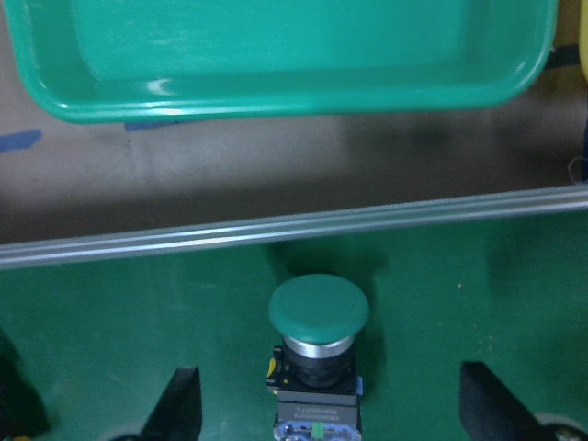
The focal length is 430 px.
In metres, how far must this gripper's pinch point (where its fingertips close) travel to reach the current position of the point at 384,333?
0.05

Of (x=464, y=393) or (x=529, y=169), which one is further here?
(x=529, y=169)

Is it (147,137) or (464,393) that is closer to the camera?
(464,393)

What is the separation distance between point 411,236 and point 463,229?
0.02m

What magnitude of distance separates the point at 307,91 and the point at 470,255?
106mm

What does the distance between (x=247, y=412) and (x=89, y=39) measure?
0.21m

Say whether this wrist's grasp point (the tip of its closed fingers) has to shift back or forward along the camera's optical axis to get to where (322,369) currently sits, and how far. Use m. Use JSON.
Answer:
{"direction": "forward", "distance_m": 0.035}

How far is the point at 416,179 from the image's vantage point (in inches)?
9.26

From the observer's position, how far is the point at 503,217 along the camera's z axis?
168 millimetres

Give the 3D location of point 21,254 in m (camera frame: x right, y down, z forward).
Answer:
(-0.130, 0.016, 0.201)

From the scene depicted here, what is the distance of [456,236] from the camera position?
0.17m

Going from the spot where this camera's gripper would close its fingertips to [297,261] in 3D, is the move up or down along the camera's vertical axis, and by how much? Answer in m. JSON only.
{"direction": "up", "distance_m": 0.040}

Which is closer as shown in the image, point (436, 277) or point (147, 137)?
point (436, 277)

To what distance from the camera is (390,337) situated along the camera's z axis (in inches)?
7.69

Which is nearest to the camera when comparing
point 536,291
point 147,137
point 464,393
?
point 464,393

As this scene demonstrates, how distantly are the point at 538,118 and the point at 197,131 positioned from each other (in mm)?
180

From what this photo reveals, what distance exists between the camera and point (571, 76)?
0.21 m

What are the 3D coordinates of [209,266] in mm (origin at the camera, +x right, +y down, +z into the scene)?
(-38, 21, 190)

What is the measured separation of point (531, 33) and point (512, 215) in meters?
0.08

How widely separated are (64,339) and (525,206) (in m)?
0.22

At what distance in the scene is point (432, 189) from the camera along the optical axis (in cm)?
23.6

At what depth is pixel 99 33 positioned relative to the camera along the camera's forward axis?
0.730 feet

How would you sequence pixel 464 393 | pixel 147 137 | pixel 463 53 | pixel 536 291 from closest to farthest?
pixel 464 393 < pixel 536 291 < pixel 463 53 < pixel 147 137

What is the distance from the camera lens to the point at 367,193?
0.786 ft

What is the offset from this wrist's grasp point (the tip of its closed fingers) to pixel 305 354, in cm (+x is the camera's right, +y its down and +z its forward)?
(-0.7, 0.3, 3.3)

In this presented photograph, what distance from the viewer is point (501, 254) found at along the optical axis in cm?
17.6

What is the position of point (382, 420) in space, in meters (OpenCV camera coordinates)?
(0.042, 0.098, 0.209)
